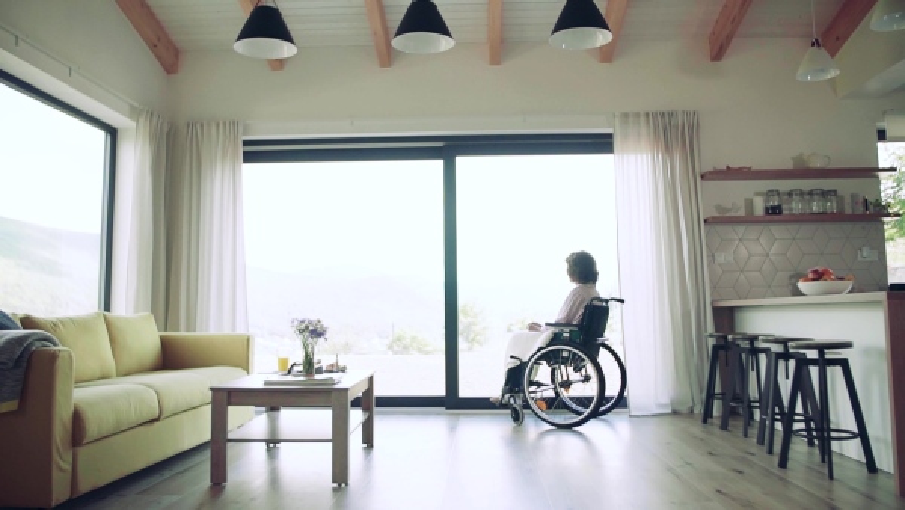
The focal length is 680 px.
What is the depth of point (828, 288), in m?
3.90
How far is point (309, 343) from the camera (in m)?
3.53
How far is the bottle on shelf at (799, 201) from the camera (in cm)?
525.6
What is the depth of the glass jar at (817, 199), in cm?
524.2
